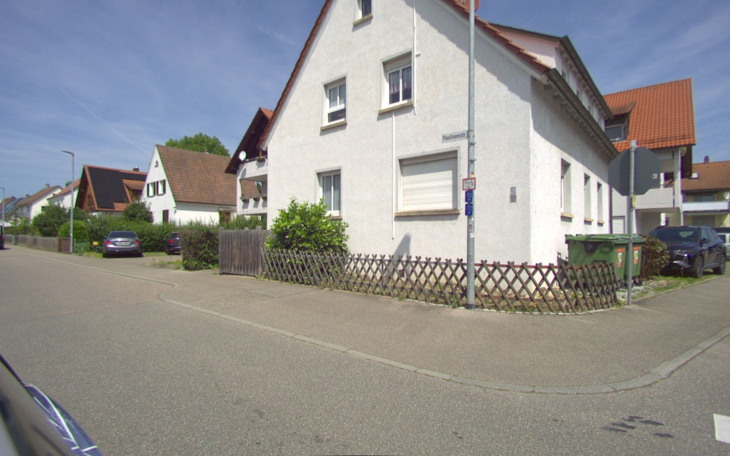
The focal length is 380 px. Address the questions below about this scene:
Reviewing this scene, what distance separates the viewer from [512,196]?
7.93m

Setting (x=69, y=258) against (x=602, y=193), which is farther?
(x=69, y=258)

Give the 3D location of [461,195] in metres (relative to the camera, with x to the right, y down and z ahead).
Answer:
(2.34, -0.70, 8.70)

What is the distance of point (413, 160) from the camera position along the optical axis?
32.0ft

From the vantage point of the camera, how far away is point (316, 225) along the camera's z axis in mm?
9870

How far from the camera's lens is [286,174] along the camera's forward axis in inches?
509

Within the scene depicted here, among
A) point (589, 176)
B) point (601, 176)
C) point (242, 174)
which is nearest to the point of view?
point (589, 176)

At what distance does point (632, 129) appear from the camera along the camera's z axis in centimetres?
2392

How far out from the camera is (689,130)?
844 inches

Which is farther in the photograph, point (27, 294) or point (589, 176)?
point (589, 176)

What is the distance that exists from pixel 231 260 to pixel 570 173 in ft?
33.1

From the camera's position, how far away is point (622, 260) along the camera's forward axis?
8665mm

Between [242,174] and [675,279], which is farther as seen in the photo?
[242,174]

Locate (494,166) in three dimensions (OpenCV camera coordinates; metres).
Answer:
(2.93, -1.27, 8.22)

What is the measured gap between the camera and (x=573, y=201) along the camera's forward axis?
34.4 ft

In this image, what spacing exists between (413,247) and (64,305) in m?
7.68

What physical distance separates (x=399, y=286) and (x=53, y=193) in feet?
294

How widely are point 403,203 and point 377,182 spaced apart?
97cm

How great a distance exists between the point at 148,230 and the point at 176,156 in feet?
41.3

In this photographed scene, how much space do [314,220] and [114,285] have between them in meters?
6.08

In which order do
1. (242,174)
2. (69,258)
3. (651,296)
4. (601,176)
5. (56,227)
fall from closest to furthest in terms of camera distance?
(651,296) → (601,176) → (69,258) → (242,174) → (56,227)

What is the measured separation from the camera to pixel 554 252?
29.1ft

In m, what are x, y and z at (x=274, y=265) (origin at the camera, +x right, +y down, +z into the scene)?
(-2.28, 1.02, 10.16)
